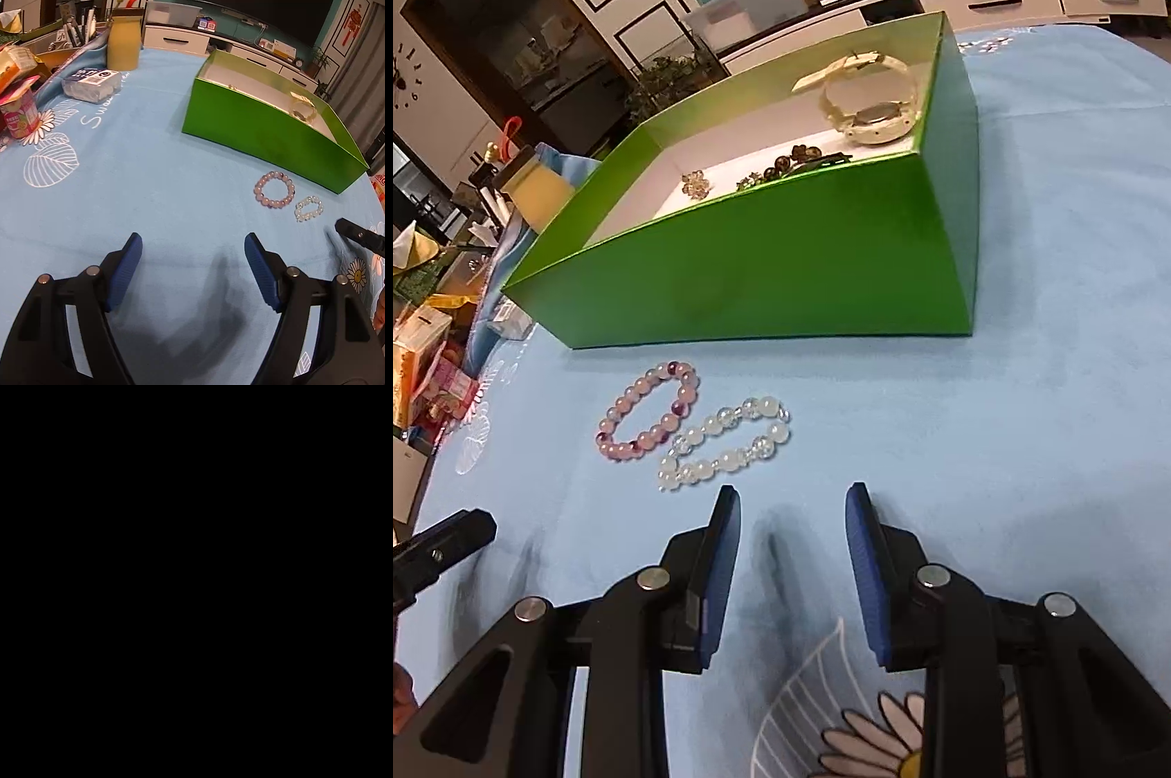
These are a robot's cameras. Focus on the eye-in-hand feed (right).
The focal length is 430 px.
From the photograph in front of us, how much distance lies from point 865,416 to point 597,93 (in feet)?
12.705

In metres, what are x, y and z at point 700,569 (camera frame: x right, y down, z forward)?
(-0.017, 0.038, 0.083)

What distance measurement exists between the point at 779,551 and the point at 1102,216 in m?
0.187

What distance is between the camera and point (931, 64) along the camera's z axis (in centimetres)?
11.5

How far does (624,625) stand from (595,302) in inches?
7.10

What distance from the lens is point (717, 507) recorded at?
0.109 meters

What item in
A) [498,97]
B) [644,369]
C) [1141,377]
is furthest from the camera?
[498,97]

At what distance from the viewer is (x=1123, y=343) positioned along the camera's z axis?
10.7 cm

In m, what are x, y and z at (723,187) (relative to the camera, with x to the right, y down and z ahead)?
(-0.046, -0.157, 0.304)

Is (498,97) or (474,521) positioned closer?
(474,521)

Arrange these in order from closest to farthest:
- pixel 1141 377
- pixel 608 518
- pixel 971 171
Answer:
pixel 1141 377 < pixel 971 171 < pixel 608 518

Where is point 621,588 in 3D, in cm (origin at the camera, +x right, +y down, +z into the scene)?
(-3.3, 4.0, 7.5)

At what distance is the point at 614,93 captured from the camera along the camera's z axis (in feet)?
9.289

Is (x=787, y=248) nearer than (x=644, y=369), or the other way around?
(x=787, y=248)

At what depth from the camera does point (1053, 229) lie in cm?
14.2

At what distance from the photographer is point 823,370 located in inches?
6.46

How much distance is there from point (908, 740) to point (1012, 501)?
0.245ft

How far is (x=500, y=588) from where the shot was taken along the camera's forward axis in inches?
7.73

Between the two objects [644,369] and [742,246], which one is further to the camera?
[644,369]

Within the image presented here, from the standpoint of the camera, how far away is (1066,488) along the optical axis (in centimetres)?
9.8

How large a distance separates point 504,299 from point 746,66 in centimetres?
155.9

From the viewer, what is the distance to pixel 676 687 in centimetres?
12.0

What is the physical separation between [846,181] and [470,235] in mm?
658
